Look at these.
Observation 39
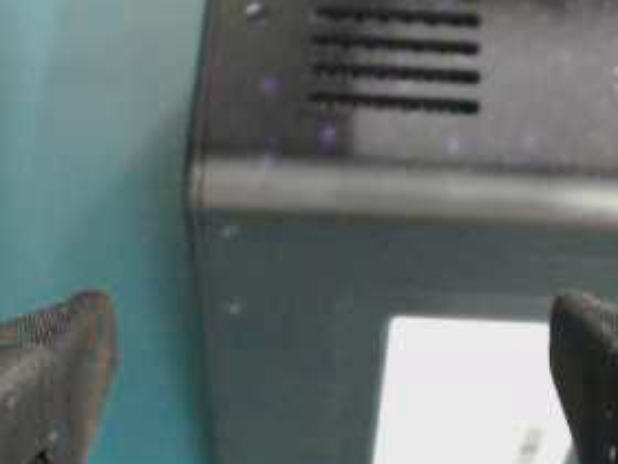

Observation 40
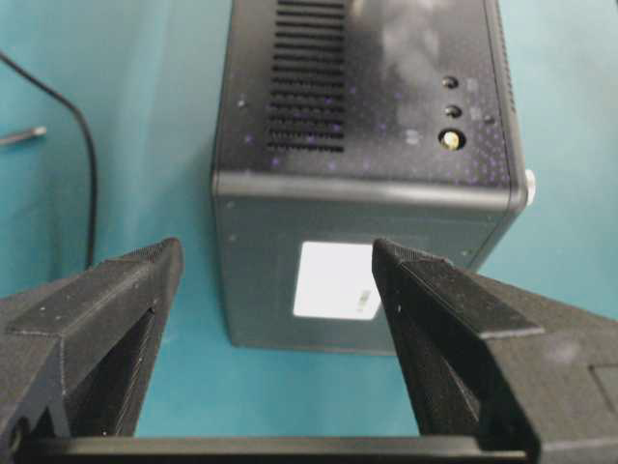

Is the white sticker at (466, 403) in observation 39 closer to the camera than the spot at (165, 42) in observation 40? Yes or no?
yes
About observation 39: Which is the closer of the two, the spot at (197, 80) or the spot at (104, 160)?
spot at (197, 80)
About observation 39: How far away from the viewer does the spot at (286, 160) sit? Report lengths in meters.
0.235
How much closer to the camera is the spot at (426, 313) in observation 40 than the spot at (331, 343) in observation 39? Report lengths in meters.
0.149
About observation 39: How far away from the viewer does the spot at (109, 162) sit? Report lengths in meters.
0.480
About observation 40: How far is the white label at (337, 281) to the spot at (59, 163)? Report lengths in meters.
0.271
